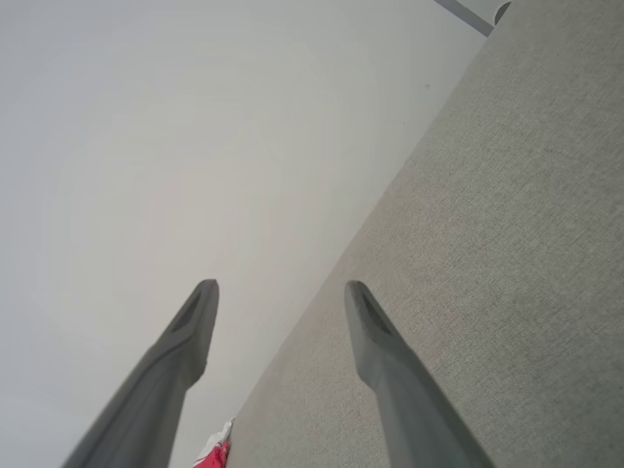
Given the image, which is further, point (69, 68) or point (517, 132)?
point (69, 68)

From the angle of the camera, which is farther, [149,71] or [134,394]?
[149,71]

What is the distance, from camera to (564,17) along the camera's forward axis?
24.5 centimetres

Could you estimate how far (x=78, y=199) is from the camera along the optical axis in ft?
1.738

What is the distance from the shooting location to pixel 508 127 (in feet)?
0.820

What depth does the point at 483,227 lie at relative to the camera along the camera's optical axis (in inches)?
9.10

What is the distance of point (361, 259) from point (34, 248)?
61.1 cm

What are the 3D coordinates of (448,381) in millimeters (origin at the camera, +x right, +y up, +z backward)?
(83, -90, -205)

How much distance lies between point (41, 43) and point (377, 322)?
0.621 metres

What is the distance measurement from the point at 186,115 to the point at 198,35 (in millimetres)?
118

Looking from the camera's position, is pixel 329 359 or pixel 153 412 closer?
pixel 153 412

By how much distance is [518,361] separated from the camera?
175mm

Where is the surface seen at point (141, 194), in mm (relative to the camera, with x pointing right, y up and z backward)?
(-303, 71, -542)

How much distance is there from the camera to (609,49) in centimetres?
19.9

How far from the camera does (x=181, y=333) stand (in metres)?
0.083

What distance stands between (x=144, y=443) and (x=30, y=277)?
0.738 metres

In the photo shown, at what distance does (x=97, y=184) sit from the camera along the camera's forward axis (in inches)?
20.63
